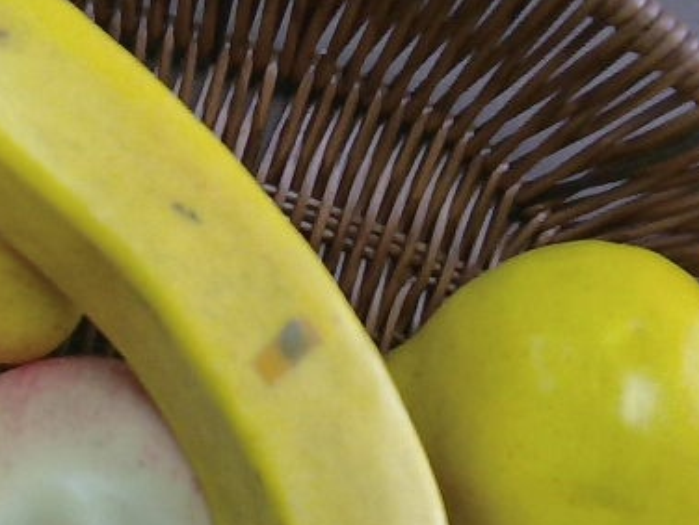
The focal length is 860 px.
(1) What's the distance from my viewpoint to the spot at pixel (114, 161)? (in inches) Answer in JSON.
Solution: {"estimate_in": 4.7}
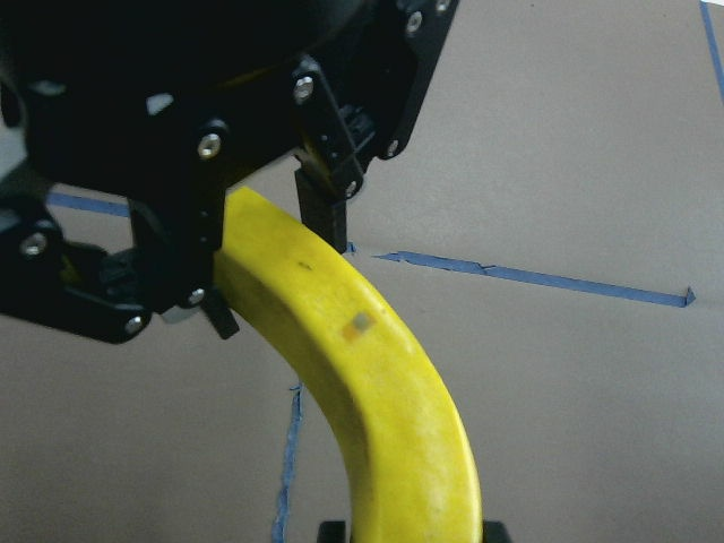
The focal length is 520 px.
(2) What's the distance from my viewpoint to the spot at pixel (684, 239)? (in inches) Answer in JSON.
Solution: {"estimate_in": 18.0}
